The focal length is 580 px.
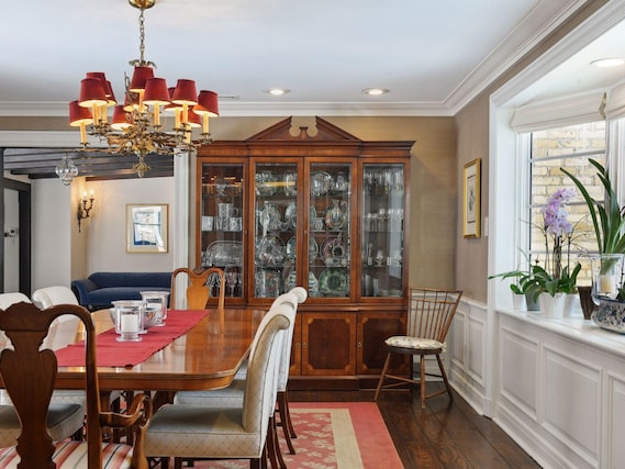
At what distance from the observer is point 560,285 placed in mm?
3321

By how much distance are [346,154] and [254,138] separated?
78 centimetres

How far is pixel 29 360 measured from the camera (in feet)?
5.71

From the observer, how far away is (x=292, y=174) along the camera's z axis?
4.93 metres

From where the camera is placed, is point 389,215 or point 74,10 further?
point 389,215

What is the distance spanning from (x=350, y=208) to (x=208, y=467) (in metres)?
2.46

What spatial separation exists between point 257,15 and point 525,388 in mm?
2615

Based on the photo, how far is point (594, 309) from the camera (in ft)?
9.77

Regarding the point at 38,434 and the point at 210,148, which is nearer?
the point at 38,434

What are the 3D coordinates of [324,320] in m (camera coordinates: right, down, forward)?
(0.10, 0.71, 4.80)

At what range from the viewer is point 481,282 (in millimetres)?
4247

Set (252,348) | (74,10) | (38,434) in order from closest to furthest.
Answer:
(38,434), (252,348), (74,10)

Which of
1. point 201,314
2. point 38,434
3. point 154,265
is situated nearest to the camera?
point 38,434

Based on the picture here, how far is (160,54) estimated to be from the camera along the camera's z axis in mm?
3825

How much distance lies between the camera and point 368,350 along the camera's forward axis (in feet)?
15.7

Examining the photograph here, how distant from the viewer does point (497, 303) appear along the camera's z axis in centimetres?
392

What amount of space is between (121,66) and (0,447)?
272cm

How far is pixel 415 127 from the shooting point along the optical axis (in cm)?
515

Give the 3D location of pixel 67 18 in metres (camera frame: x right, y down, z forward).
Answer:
(-1.32, -1.16, 3.16)

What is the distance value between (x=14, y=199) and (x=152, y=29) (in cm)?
725

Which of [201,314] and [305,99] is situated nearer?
[201,314]

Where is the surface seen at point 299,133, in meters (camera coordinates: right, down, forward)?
(-0.12, -0.90, 5.18)

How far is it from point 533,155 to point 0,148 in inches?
180
